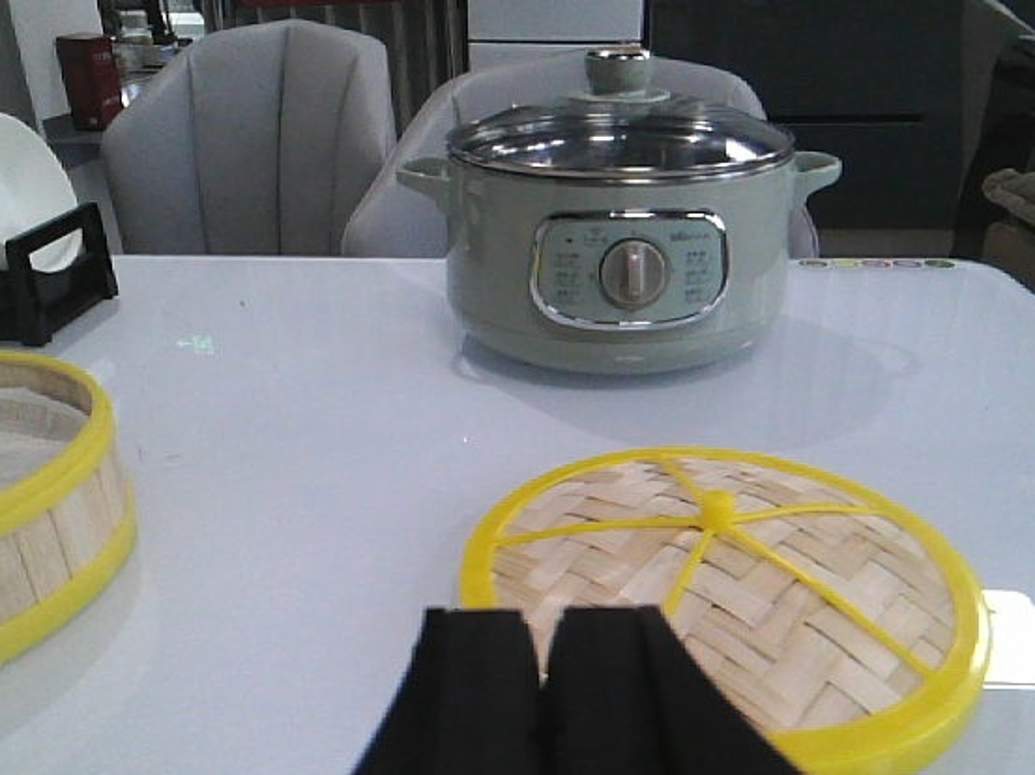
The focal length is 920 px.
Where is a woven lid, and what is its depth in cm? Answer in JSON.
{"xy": [828, 609], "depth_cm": 35.4}
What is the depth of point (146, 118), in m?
1.457
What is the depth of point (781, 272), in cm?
62.6
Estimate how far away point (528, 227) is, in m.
0.565
